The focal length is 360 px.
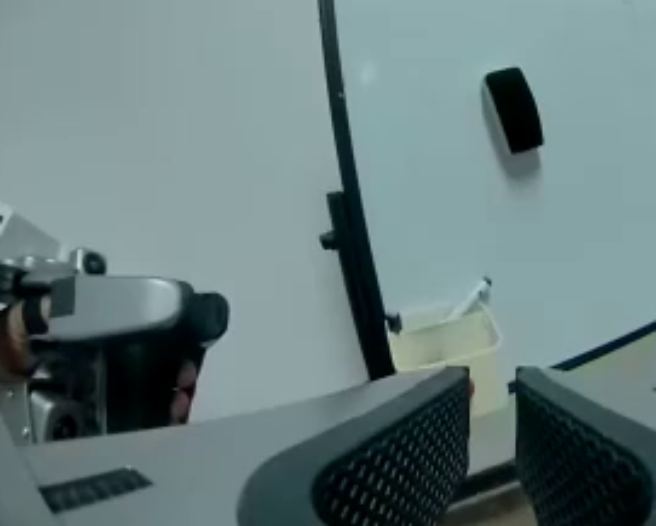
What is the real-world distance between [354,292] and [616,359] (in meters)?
1.262

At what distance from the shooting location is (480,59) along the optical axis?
40.6cm

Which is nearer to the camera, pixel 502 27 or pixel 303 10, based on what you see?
pixel 502 27

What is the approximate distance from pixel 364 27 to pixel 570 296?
18.64 inches

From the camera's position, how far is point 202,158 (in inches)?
44.06

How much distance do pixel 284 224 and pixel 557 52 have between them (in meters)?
0.880

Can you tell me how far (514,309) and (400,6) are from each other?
17.45 inches

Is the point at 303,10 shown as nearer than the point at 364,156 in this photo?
No

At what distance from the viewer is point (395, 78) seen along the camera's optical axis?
0.427 meters

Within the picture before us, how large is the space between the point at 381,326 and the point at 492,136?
286 millimetres

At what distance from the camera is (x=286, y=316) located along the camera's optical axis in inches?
46.30

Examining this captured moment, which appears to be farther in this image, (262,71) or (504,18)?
(262,71)

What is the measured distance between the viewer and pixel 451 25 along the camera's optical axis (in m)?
0.403

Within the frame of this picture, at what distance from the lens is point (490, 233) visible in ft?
1.463

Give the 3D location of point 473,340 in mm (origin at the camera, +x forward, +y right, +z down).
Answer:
(427, 168, 100)

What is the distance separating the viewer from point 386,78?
429mm

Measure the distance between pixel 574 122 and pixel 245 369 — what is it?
3.707 ft

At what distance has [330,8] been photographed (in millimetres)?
423

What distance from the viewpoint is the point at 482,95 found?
1.360ft

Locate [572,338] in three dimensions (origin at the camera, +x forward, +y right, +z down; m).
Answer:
(0.457, 0.341, 0.128)

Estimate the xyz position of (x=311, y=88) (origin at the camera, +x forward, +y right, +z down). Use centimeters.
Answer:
(106.0, -7.8, -50.2)
